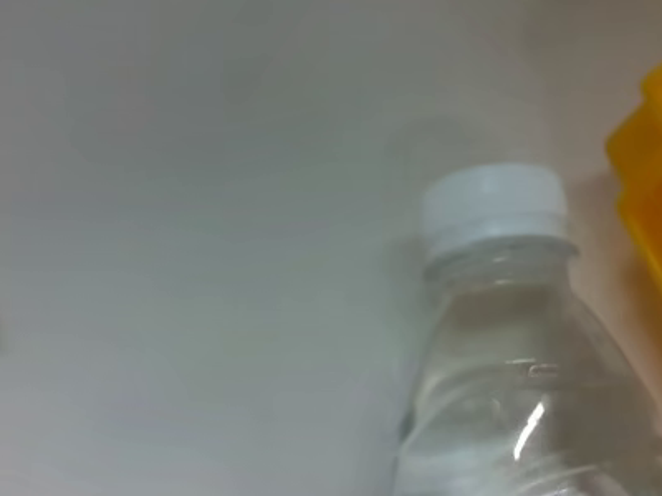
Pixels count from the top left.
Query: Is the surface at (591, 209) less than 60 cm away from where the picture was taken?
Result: Yes.
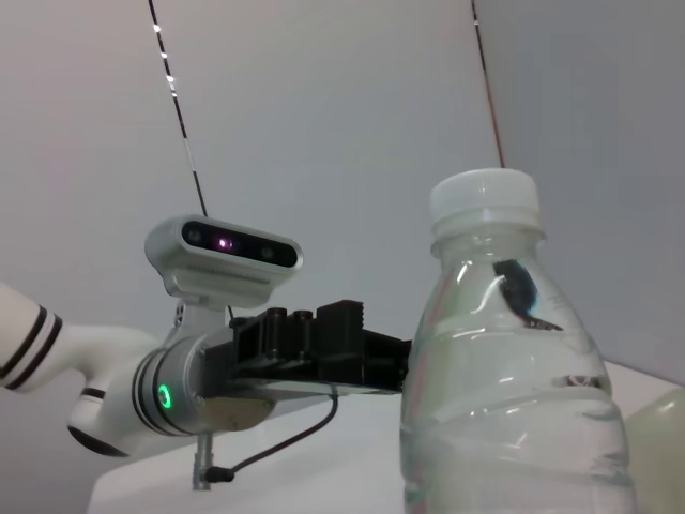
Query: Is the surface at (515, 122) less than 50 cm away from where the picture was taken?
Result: No.
